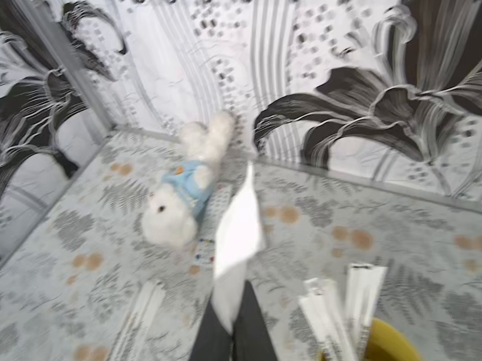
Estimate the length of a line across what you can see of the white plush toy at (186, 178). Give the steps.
Real size: about 28.8 cm
Opposite edges: (162, 244), (205, 127)
Apparent size = sqrt((205 - 162)^2 + (244 - 127)^2) = 125 px
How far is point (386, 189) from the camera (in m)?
0.602
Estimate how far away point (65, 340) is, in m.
0.520
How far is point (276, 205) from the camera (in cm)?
61.9
